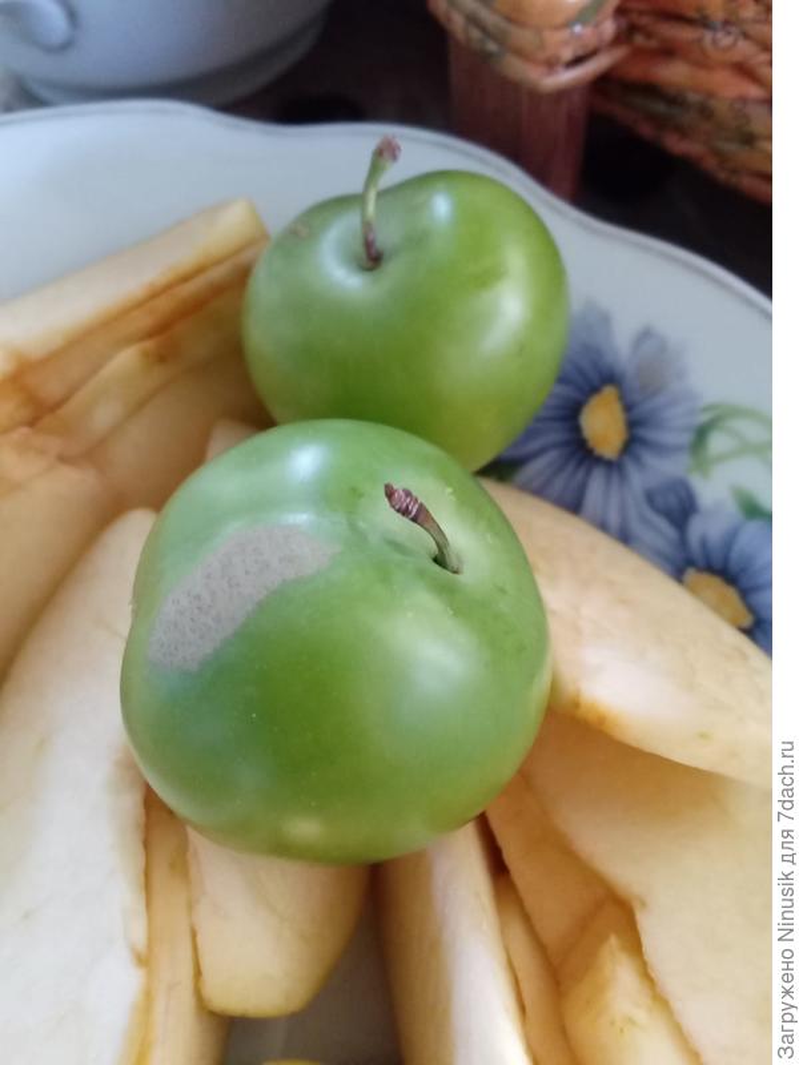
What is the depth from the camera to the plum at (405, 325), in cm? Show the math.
Edge pixels: (254, 267), (565, 348)
Actual size across the view ~ 4.7 cm
Apparent size = sqrt((565 - 254)**2 + (348 - 267)**2) = 321 px
Focal length ~ 770 px
Depth = focal length * actual size / apparent size = 770 * 4.7 / 321 = 11.3 cm
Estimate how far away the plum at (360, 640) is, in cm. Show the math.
Edge pixels: (335, 420), (335, 863)
Actual size across the view ~ 4.8 cm
Apparent size = 863 - 420 = 443 px
Depth = focal length * actual size / apparent size = 770 * 4.8 / 443 = 8.3 cm
